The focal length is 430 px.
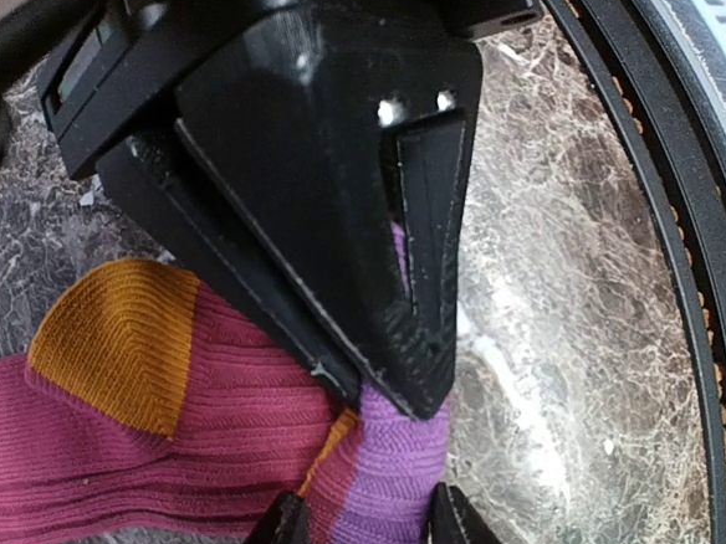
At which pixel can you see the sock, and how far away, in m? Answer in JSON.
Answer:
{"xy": [223, 441], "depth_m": 0.101}

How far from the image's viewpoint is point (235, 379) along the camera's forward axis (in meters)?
0.104

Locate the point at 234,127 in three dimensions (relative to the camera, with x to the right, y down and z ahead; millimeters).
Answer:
(-15, -17, 45)

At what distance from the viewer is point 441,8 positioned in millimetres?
68

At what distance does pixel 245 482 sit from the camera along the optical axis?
0.101 meters

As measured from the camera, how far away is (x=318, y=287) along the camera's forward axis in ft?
0.203

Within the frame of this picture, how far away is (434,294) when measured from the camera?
84 mm

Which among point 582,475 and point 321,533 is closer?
point 321,533

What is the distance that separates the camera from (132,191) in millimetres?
63

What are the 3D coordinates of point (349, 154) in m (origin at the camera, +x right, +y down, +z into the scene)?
(-0.001, -0.013, 0.046)

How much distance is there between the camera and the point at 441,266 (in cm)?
8.3

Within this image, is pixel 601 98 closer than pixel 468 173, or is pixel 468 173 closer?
pixel 468 173

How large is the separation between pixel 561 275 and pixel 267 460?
0.097m

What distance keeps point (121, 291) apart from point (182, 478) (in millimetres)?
54

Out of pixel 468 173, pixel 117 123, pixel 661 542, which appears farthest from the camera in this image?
pixel 661 542

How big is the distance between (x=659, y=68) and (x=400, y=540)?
0.183 metres

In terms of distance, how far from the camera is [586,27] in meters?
0.131

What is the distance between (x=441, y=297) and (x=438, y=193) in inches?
0.82
